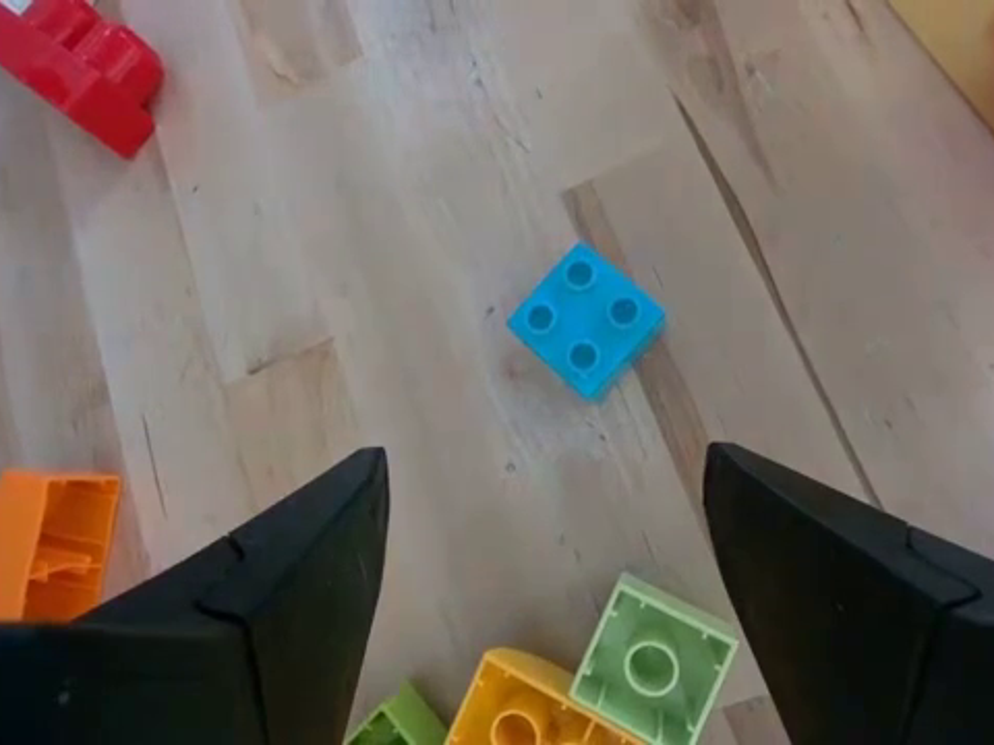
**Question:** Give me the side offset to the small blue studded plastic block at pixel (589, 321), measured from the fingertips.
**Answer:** right by 14 millimeters

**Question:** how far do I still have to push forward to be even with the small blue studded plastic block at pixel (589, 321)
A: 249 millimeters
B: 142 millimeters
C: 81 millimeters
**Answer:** C: 81 millimeters

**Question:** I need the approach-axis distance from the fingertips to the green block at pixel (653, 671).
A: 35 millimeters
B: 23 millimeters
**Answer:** A: 35 millimeters

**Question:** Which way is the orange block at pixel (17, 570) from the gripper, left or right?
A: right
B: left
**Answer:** B: left

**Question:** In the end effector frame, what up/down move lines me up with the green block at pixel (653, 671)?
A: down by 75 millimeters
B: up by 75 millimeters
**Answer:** A: down by 75 millimeters

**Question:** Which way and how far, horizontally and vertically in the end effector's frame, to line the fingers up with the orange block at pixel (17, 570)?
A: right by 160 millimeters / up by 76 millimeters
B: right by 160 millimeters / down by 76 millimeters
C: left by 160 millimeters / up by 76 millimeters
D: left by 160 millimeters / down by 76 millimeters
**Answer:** D: left by 160 millimeters / down by 76 millimeters

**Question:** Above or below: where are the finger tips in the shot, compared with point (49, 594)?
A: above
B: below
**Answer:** A: above

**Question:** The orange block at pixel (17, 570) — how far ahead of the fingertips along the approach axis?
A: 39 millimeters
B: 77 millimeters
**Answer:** B: 77 millimeters

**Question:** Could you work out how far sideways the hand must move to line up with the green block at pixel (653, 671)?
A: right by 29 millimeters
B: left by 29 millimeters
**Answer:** A: right by 29 millimeters

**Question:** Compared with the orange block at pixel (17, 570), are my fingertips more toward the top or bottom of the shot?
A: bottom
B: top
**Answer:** B: top

